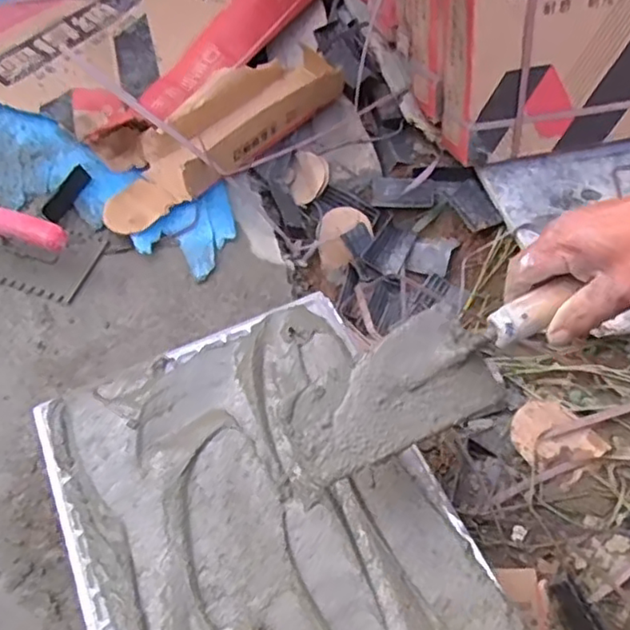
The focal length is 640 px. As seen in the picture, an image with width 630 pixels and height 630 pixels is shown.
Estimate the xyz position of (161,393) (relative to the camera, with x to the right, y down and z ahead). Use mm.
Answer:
(-141, 72, 587)

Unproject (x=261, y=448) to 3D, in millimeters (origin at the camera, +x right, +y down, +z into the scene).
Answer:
(-46, 117, 556)

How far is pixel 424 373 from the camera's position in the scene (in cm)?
48.9

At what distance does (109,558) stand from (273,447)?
159 mm

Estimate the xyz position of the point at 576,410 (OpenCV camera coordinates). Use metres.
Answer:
(0.308, 0.113, 0.752)

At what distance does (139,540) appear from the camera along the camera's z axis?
20.64 inches

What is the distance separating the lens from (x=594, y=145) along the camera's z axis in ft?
2.865

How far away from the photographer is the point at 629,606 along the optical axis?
0.643 m

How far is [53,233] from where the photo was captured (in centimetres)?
79.1

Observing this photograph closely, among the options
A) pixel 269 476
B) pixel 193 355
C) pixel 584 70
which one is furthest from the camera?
pixel 584 70

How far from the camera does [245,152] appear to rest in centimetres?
87.5

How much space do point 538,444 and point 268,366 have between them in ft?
1.147

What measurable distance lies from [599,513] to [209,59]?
32.02 inches

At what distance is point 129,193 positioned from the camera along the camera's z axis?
87.3 centimetres

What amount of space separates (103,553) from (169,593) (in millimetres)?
65

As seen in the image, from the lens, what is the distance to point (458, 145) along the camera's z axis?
864 mm

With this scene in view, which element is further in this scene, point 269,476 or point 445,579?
point 269,476

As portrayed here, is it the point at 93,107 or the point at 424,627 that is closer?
the point at 424,627

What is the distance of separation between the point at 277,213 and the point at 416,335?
467 millimetres

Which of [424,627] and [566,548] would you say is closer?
[424,627]

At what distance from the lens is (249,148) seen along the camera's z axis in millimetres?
876

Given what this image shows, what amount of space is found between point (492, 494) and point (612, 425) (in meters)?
0.163

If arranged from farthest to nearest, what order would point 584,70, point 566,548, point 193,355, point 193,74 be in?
point 193,74 > point 584,70 > point 566,548 > point 193,355
